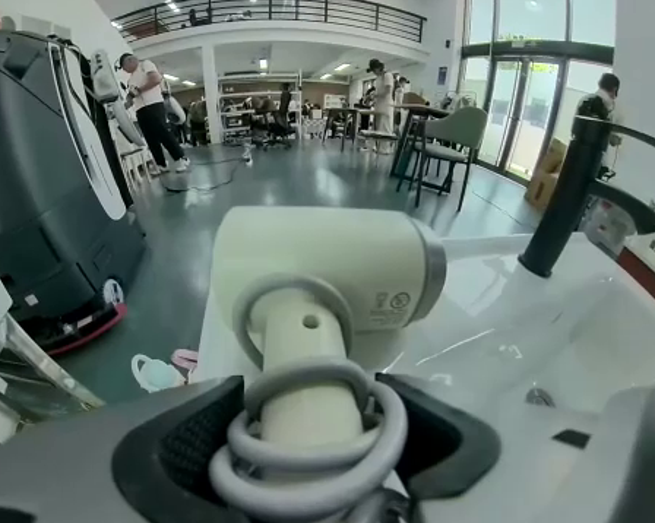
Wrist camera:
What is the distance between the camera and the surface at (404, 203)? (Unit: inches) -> Close to 67.6 in.
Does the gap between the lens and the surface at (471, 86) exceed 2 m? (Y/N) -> Y.
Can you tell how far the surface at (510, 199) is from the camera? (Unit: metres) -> About 2.340 m.
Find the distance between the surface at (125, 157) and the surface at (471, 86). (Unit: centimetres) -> Estimated: 620.7 cm.
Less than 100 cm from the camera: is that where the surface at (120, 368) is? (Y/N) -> Y.
